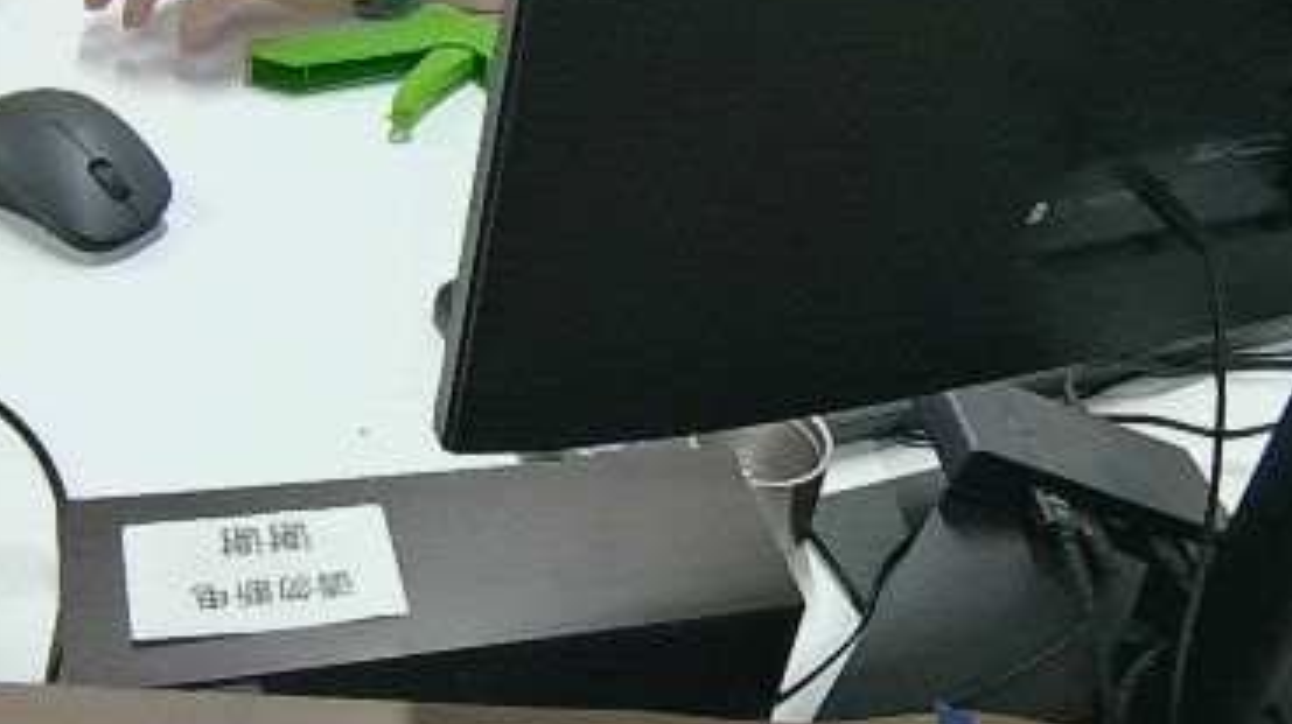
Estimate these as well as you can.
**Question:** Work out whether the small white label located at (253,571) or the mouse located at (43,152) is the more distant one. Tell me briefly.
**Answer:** The mouse lies farther out.

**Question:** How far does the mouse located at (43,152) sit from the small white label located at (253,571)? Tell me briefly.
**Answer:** That's roughly 31.0 cm.

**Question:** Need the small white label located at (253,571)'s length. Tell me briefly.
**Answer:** About 7.9 cm, I think.

